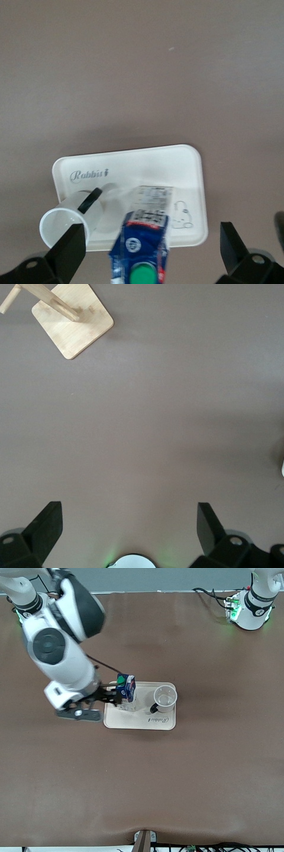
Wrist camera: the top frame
Reaching the milk seen at (143, 242) means the fingers travel 0.019 m left, 0.083 m down and 0.120 m forward.
The distance between the camera and the tray seen at (155, 160) comes out to 0.459 m.
